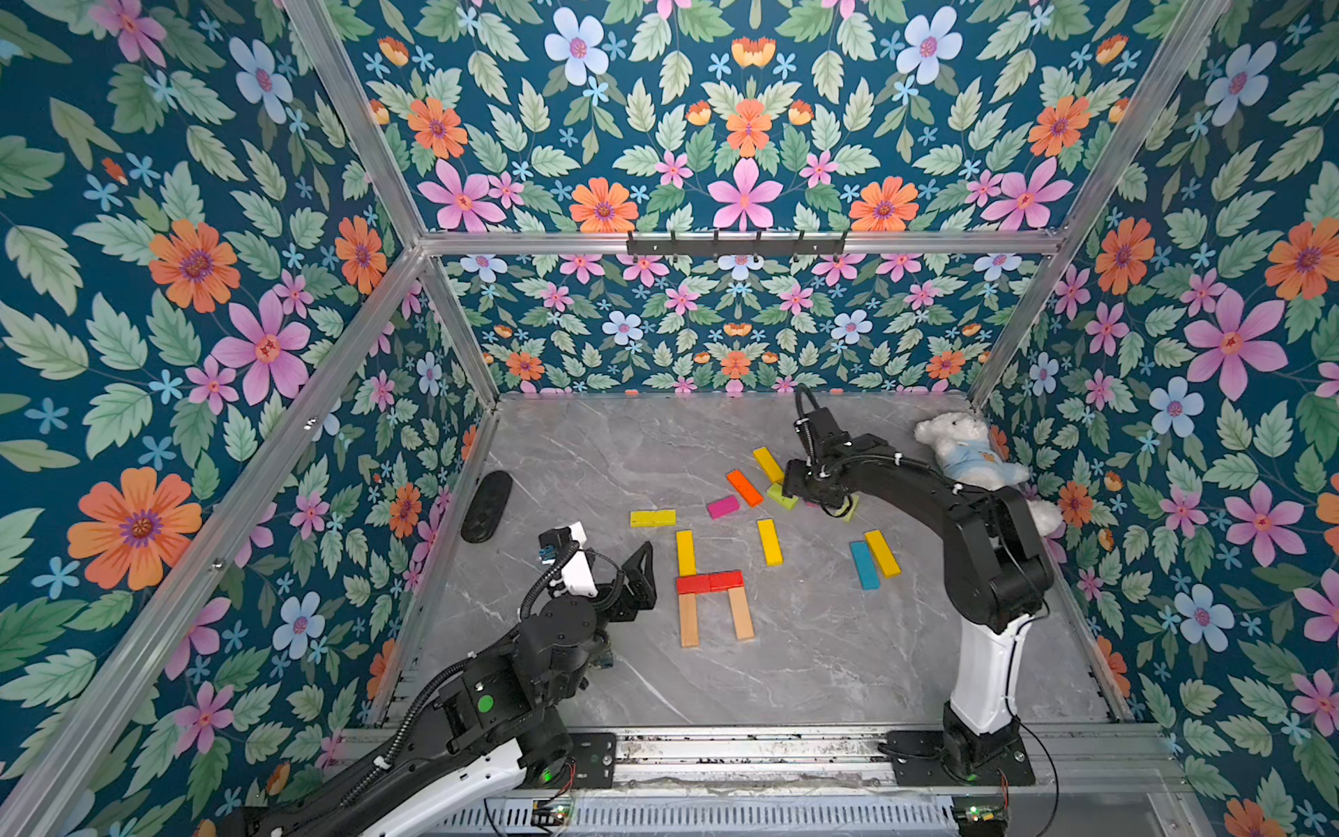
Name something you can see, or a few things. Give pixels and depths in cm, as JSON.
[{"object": "horizontal aluminium frame bar", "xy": [427, 243], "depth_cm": 95.1}, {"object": "left aluminium frame bar", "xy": [139, 653], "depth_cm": 47.6}, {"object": "black hook rail", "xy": [759, 246], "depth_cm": 93.8}, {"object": "yellow flat block", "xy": [667, 517], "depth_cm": 101.0}, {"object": "long orange block", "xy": [735, 477], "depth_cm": 107.4}, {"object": "metal base rail", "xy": [1087, 759], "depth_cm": 76.5}]
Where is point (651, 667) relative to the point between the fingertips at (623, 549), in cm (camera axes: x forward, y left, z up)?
13.0, -2.4, -22.2
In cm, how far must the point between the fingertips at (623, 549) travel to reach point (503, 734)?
26.4
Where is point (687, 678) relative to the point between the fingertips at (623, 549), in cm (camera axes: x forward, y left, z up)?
11.7, -8.5, -23.4
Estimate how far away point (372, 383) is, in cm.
85.5
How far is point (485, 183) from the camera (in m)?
0.876
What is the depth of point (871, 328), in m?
1.123
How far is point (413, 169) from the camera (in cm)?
86.0
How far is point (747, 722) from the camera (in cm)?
79.7
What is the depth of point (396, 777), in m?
0.472
